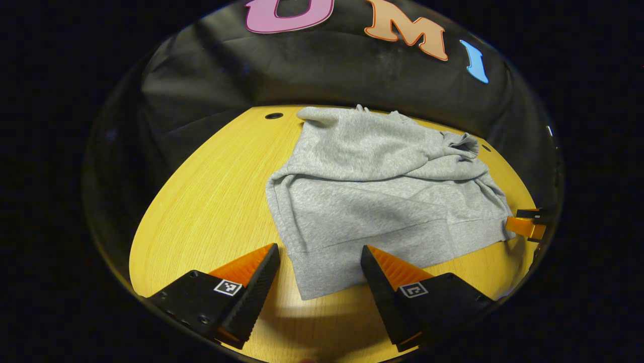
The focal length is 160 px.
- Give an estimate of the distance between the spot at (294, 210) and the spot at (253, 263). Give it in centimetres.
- 9.4 cm
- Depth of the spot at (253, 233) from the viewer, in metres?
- 0.167 m
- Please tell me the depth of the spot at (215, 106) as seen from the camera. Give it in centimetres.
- 42.2 cm
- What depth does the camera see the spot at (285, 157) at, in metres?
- 0.274 m
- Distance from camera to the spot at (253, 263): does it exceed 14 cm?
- no
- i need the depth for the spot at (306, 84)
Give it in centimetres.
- 43.5 cm
